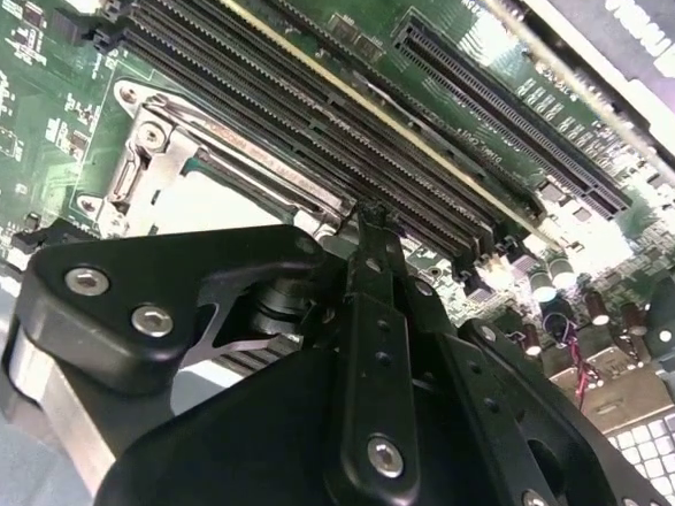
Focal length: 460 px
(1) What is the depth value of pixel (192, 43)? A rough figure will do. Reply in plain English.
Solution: 131mm from the camera.
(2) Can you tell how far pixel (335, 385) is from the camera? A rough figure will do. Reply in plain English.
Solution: About 78mm.
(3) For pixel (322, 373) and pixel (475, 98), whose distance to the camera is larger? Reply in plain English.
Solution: Pixel (475, 98) is more distant.
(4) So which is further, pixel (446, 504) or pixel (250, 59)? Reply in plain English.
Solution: Pixel (250, 59) lies farther out.
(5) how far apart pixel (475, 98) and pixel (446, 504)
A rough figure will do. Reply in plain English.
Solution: Roughly 101mm in a straight line.
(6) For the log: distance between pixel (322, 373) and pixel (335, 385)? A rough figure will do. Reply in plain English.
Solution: Just about 4mm.
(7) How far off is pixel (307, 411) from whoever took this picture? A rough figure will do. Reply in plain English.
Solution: 73mm.
